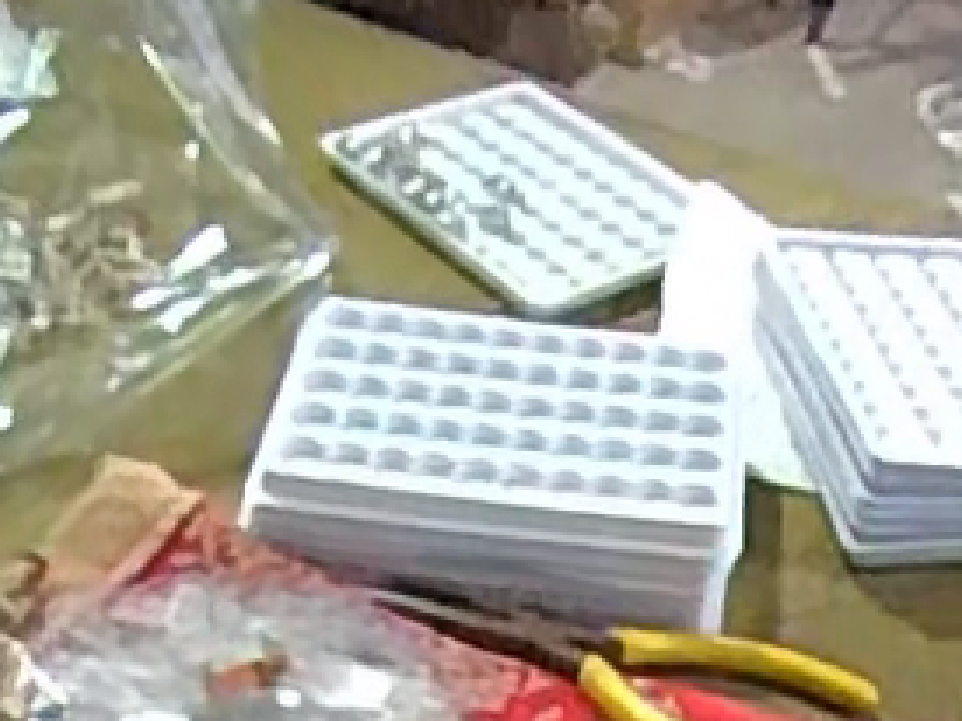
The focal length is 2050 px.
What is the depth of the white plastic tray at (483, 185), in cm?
70.8
